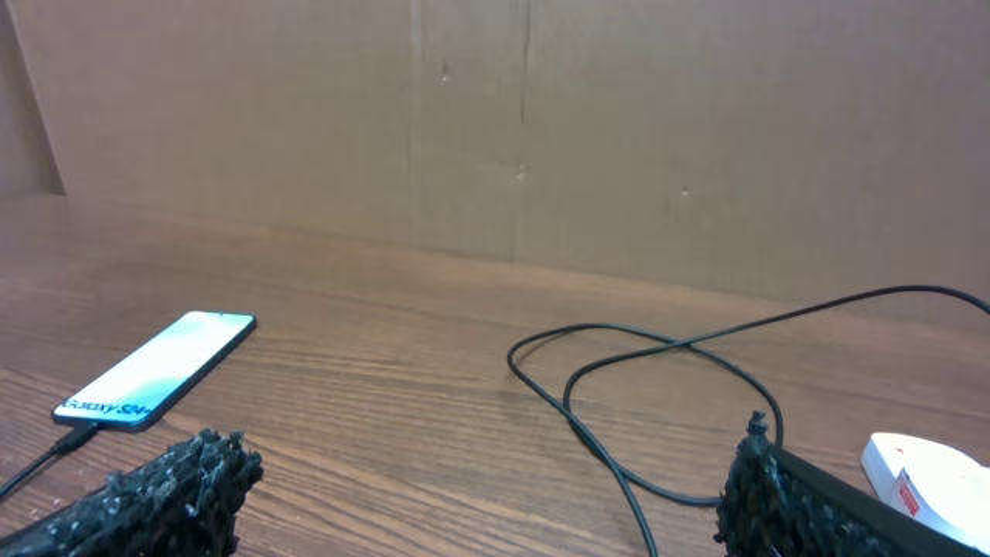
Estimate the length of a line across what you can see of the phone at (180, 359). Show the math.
True size ~ 15.3 cm
Opposite edges: (95, 421), (243, 314)
Size in pixels = sqrt((243 - 95)**2 + (421 - 314)**2) = 183 px
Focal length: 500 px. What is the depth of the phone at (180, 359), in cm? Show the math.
Distance from the camera = focal length * true size / size in pixels = 500 * 15.3 / 183 = 41.8 cm
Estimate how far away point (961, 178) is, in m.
0.494
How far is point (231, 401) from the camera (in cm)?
39.3
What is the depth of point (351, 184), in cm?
70.2
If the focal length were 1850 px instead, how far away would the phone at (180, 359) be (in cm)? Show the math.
Distance from the camera = focal length * true size / size in pixels = 1850 * 15.3 / 183 = 154.7 cm
